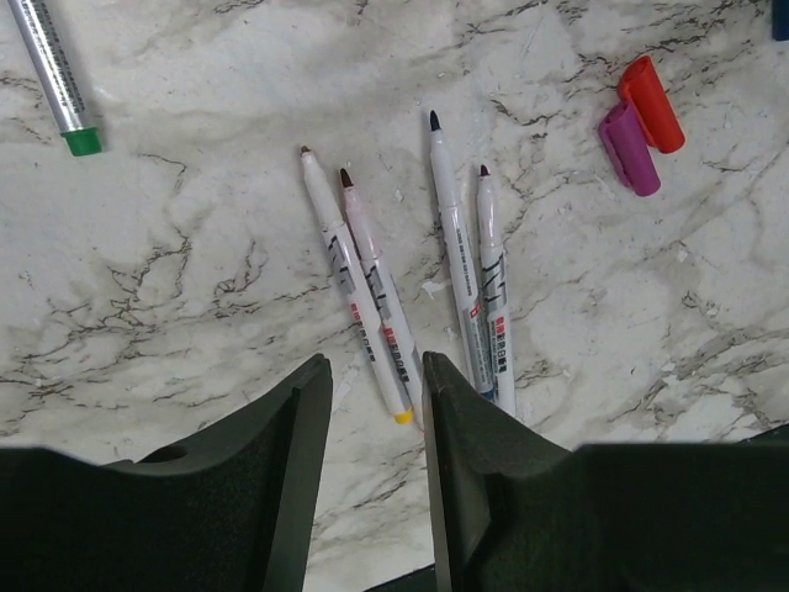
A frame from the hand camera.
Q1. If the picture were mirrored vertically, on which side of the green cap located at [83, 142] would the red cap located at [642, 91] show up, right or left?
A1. right

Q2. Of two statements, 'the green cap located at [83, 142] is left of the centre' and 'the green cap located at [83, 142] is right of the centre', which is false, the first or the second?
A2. the second

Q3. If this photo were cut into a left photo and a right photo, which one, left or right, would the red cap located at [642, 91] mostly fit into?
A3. right

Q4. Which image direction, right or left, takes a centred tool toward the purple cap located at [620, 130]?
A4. right

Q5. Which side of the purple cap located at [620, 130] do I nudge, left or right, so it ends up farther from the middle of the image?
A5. left

